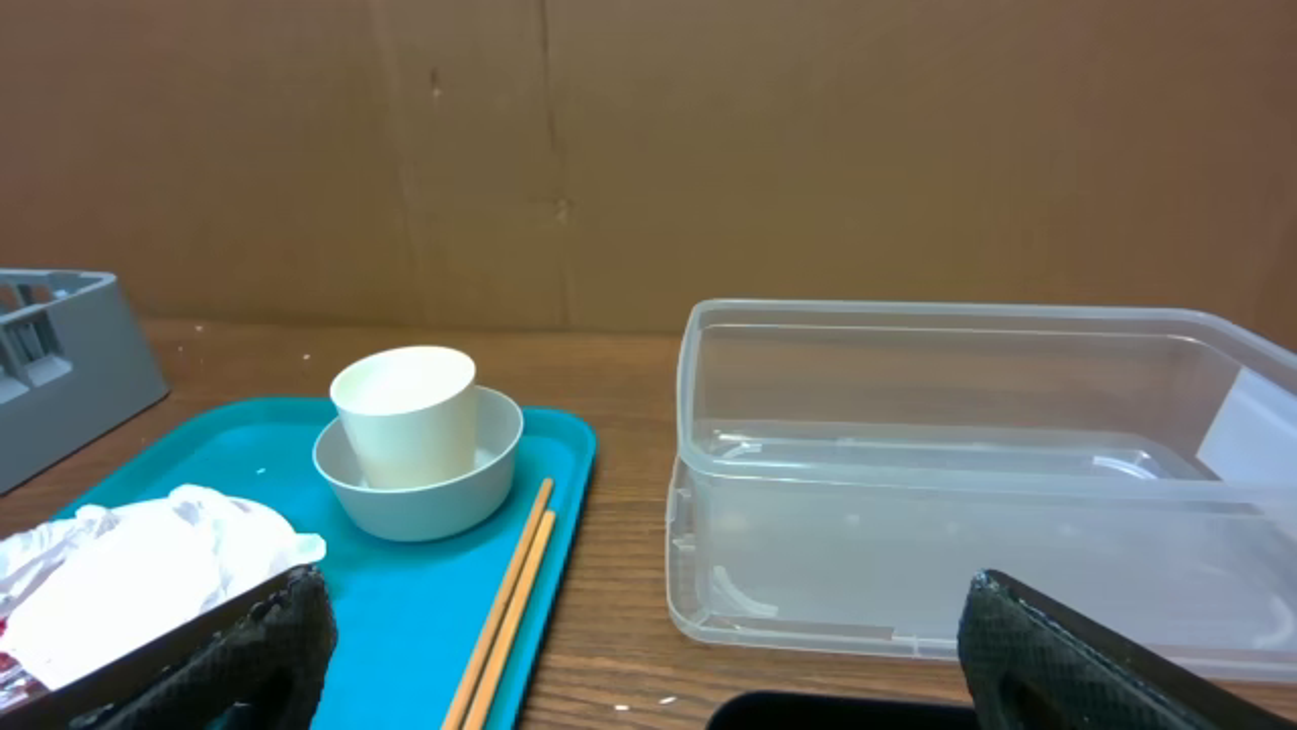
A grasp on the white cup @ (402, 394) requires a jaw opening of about 2.6 inches.
